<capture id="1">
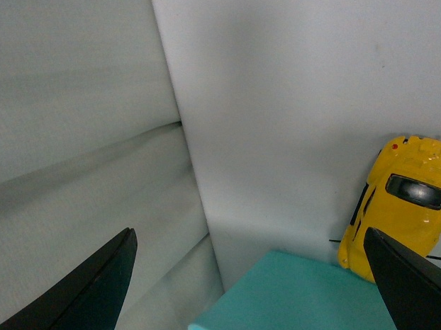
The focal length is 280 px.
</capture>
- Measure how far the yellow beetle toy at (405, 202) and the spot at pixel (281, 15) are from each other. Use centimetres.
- 14.0 cm
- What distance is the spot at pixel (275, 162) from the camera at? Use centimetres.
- 23.3 cm
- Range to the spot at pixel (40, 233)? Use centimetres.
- 16.8 cm
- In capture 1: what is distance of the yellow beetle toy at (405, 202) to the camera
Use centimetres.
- 15.2 cm
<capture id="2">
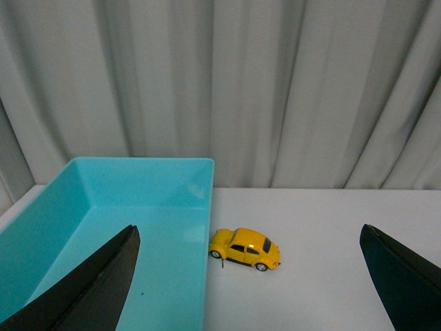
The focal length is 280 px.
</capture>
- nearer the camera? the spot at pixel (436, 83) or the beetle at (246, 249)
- the beetle at (246, 249)
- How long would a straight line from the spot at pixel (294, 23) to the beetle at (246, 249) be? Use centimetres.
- 33.9 cm
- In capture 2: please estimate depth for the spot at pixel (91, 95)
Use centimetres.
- 45.0 cm
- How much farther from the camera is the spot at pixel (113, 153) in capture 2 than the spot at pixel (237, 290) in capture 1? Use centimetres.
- 29.2 cm
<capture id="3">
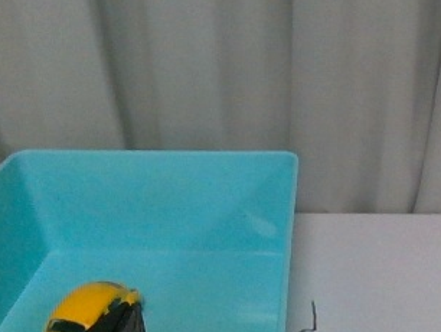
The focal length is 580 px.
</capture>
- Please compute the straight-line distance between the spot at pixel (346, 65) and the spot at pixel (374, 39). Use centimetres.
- 3.1 cm
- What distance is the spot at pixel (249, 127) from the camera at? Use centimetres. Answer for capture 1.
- 23.5 cm
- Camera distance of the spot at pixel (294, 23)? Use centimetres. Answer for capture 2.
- 40.7 cm
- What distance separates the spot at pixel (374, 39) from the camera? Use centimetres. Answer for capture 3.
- 45.6 cm
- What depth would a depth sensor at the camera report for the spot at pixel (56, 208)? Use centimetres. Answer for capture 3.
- 52.0 cm
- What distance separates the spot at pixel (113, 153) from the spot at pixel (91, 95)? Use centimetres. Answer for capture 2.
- 11.1 cm
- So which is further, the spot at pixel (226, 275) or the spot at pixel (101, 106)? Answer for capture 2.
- the spot at pixel (101, 106)
